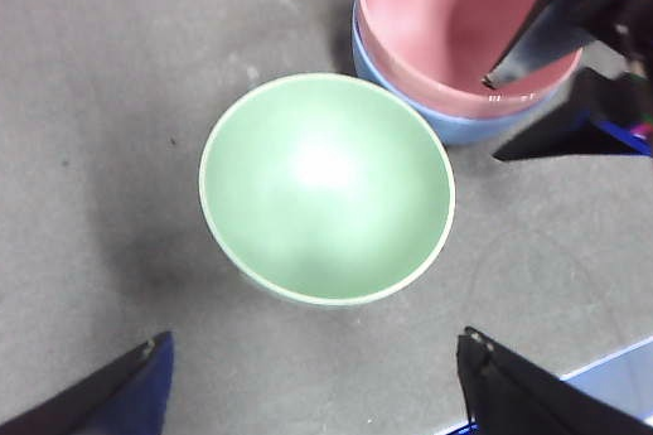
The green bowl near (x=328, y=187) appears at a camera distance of 39.7 cm.
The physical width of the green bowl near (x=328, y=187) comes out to 14.6 cm.
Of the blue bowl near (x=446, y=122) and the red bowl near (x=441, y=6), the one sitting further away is the red bowl.
